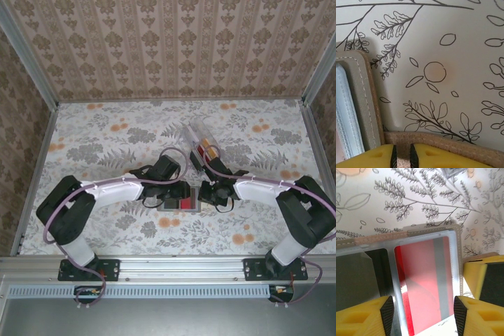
Robot: what's my move to the holder at column 358, row 92 in my own frame, on all axes? A rough figure will do. Use a full sentence.
Getting the fingertips onto the holder at column 358, row 92 requires moving 21 mm to the left, 29 mm up and 7 mm forward.
